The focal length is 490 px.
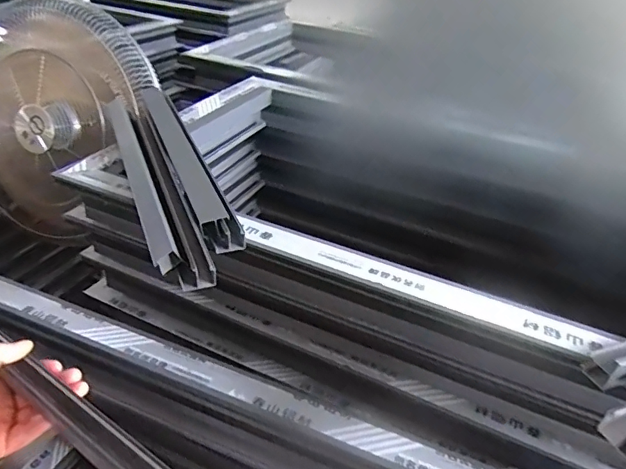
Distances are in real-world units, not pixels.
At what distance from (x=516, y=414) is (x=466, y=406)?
0.175ft

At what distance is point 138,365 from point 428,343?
352 mm

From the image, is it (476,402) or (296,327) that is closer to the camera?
(476,402)

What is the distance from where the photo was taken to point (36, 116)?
103.1 centimetres

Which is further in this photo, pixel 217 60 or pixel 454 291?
pixel 217 60

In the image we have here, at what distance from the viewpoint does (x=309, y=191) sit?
45.69 inches

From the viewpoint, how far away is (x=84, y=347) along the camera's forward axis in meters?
0.62

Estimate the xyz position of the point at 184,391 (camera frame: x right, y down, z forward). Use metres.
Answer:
(-0.158, 0.192, 0.591)

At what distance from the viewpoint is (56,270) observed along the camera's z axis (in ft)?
5.43

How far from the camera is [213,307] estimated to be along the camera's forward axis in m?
0.70

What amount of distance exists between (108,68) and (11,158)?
0.48m

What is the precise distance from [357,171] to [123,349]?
0.68 meters

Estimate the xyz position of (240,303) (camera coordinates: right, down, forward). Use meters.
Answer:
(-0.100, 0.096, 0.672)

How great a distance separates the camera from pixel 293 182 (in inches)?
45.01

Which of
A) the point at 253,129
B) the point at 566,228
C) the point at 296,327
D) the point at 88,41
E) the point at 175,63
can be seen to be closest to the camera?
the point at 296,327

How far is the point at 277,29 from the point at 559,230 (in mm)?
946

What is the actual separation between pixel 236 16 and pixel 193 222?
172.5 centimetres

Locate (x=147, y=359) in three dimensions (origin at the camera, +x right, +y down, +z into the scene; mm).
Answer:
(-207, 157, 602)

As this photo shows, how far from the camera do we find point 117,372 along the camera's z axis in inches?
24.40

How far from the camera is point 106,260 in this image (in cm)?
75.3

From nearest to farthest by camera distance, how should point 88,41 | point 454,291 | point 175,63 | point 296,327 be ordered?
point 454,291 → point 296,327 → point 88,41 → point 175,63

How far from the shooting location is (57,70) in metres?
1.03
